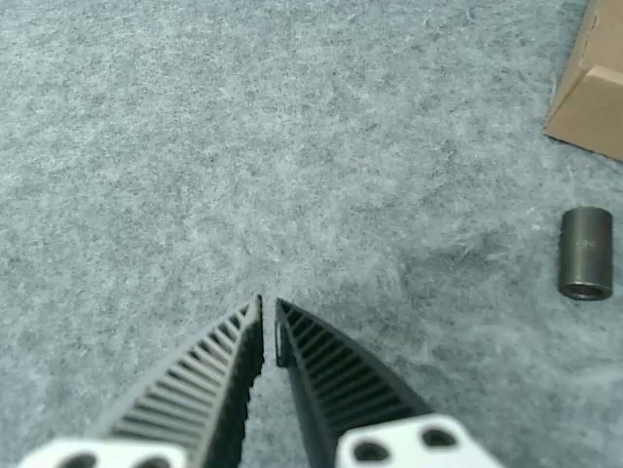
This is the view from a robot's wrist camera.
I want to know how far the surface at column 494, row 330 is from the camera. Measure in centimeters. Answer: Close to 17.0 cm.
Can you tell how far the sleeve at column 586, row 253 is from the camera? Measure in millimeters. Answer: Roughly 165 mm from the viewpoint.
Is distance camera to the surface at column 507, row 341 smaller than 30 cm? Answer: Yes.
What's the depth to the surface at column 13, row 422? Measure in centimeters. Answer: That's 17.4 cm.
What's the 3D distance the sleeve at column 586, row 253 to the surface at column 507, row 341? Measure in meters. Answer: They're about 0.044 m apart.
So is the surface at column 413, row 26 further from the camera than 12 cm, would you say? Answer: Yes.
